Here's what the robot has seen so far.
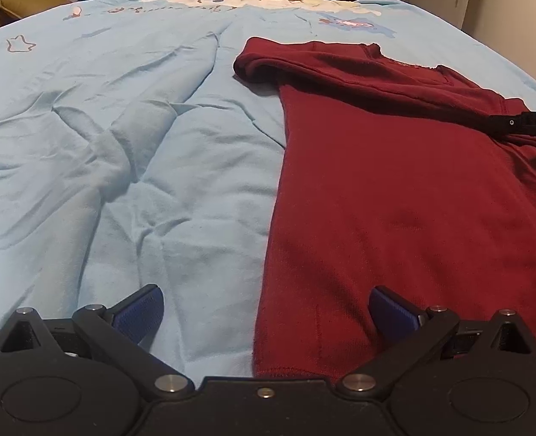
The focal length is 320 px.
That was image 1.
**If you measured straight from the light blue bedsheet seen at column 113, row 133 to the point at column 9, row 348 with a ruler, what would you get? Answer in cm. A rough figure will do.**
about 15 centimeters

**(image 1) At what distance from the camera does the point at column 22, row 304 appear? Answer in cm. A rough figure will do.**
about 12 centimeters

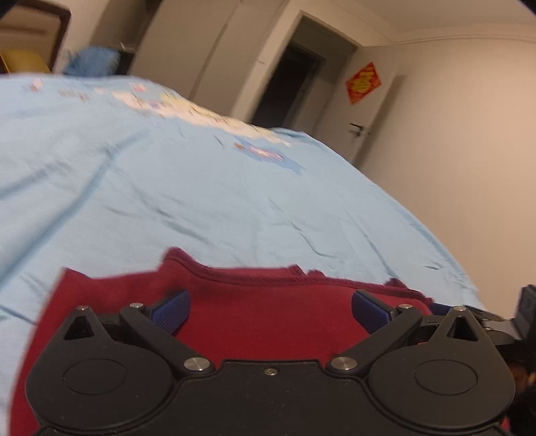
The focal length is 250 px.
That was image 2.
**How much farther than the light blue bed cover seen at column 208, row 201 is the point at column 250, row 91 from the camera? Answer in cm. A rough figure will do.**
about 216 centimeters

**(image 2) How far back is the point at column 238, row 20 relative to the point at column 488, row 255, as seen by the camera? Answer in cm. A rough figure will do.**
about 89 centimeters

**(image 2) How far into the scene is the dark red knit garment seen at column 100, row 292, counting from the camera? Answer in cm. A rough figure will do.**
about 11 centimeters

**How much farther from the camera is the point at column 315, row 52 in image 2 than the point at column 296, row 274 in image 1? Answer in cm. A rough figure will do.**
310 centimeters

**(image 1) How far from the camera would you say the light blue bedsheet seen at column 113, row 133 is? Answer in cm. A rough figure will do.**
about 18 centimeters

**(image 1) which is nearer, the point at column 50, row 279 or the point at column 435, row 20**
the point at column 50, row 279

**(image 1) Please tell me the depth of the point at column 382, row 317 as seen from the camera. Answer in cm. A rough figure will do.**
about 12 centimeters

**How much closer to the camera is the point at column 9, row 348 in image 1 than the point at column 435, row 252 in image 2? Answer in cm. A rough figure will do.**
54 centimeters

